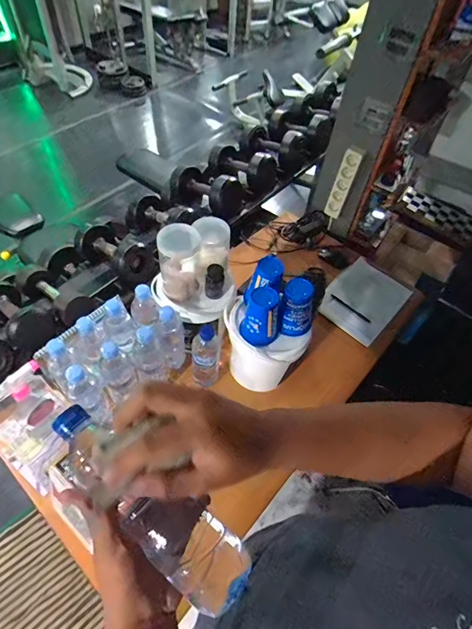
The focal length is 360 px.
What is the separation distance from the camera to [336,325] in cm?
113.3

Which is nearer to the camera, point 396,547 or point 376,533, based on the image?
point 396,547

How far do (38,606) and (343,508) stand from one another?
1.447m

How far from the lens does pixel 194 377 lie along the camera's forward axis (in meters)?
0.936

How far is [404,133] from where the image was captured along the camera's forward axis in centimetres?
133.0

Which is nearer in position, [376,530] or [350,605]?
[350,605]

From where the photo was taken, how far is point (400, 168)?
1364 millimetres

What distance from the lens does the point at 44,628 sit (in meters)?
1.245

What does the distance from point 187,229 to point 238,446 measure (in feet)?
1.873

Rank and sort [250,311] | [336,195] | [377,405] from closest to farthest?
[377,405] < [250,311] < [336,195]

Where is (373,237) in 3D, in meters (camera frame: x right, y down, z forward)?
(0.597, -0.335, 1.563)

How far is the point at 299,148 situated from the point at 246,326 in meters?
1.168

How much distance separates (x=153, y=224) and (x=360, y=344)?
31.40 inches

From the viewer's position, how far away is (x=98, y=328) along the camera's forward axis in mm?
802

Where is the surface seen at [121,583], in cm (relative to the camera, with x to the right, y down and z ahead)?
(-9.5, 22.3, 29.8)

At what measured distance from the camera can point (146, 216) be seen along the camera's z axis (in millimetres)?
1283

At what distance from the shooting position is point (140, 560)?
0.319m

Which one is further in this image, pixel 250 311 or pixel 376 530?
pixel 250 311

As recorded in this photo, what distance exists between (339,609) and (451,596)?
0.103 metres

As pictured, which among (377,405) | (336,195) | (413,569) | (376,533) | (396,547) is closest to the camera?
(413,569)

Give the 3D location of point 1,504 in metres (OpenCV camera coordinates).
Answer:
(-1.009, 0.819, 1.548)

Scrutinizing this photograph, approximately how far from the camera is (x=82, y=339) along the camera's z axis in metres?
0.778

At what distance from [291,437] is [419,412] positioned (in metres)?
0.158
